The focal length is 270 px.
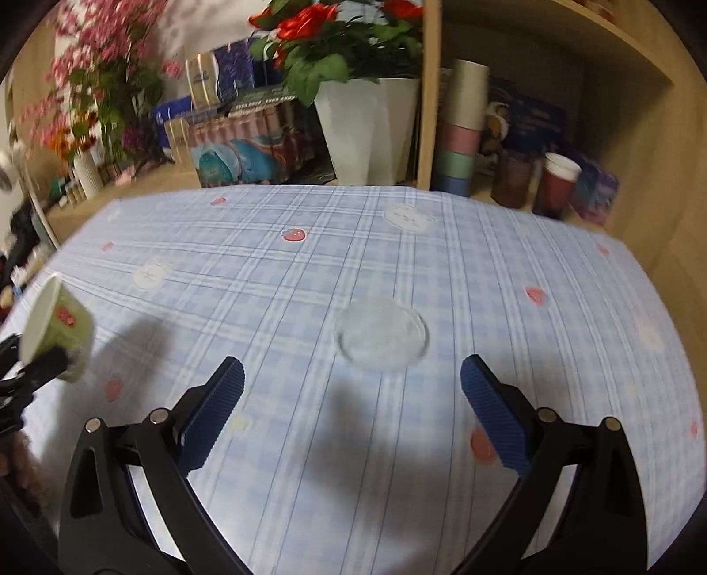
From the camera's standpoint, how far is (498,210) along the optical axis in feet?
1.140

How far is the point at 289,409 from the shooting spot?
161 millimetres

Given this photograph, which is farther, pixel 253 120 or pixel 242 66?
pixel 242 66

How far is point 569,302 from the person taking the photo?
0.218 meters

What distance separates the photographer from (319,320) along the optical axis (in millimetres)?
215

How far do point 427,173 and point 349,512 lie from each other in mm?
387

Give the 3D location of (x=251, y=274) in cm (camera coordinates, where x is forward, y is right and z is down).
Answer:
(25.6, -10.2, -0.9)

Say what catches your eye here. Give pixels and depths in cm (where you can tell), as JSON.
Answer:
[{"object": "clear round plastic lid", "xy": [382, 334]}, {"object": "checked tablecloth", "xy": [309, 248], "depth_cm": 28.2}, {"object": "red cup", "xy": [557, 182], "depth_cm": 32.8}]

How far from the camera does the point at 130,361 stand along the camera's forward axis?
0.177m

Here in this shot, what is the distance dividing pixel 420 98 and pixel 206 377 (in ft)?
1.443

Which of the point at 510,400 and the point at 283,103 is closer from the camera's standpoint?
the point at 510,400

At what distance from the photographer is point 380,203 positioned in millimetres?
350

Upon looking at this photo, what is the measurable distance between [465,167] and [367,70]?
8.19 inches

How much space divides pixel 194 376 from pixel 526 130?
2.379 ft

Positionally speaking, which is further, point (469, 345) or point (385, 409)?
point (469, 345)

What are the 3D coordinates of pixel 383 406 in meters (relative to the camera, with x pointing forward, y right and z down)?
(0.163, 0.019, 0.079)

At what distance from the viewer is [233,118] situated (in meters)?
0.353

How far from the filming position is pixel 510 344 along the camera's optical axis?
190 mm
